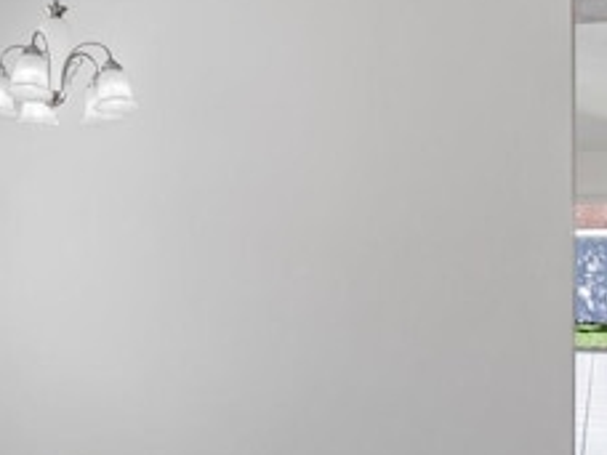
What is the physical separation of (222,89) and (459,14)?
1.04 m

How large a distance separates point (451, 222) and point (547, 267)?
0.41 meters

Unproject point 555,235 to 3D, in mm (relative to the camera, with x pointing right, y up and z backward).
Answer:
(982, -34, -4100)

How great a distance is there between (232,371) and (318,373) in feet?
1.24

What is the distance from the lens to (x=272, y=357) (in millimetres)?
4373

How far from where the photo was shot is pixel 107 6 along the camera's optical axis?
4573 mm

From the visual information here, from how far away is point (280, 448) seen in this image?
14.3 feet

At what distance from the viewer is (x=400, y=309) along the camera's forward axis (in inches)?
167

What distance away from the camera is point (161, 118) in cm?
451

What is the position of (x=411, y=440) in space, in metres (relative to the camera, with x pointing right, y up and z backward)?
(0.44, -0.88, -4.23)

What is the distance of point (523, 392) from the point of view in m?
4.13

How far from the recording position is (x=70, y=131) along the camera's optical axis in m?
4.62

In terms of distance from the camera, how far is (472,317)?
4183mm

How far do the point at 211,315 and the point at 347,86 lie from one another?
3.75 feet

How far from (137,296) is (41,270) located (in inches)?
19.4

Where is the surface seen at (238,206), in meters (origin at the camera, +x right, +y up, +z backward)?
(-0.29, 0.09, -4.42)

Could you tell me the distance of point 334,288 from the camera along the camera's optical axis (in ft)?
14.2

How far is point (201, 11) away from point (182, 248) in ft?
3.42
